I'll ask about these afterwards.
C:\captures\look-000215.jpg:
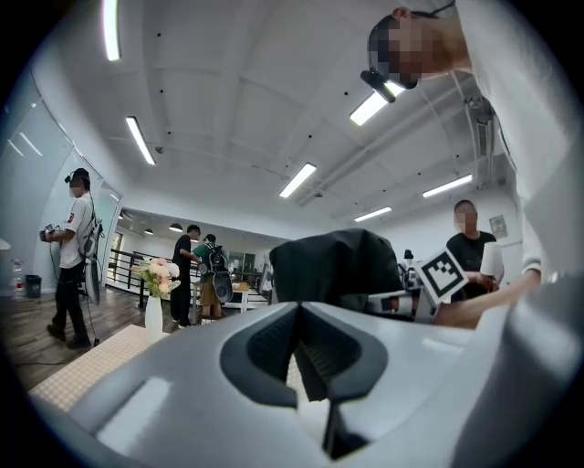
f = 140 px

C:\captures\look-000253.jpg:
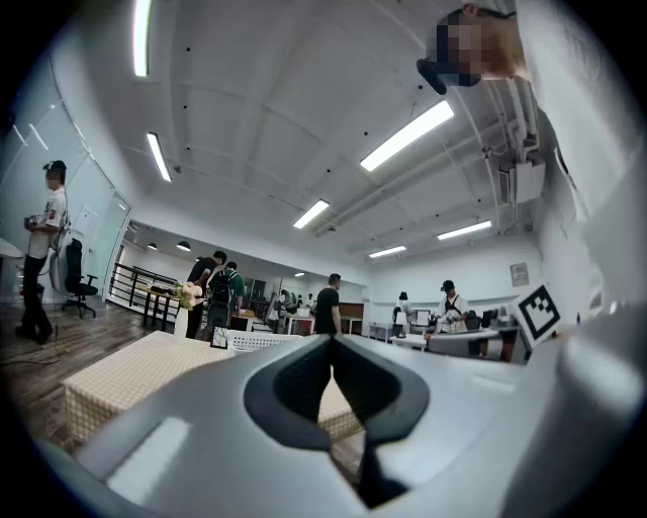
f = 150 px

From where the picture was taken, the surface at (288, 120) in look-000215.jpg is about 2.05 meters away.
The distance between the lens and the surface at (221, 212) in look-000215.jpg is 3.42 meters.
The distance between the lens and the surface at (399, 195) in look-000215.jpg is 3.36 meters.
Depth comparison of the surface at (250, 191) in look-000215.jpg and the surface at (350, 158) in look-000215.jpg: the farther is the surface at (250, 191) in look-000215.jpg.
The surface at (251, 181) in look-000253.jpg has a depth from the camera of 3.17 meters.
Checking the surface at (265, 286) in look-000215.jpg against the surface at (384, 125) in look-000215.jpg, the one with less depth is the surface at (384, 125) in look-000215.jpg.
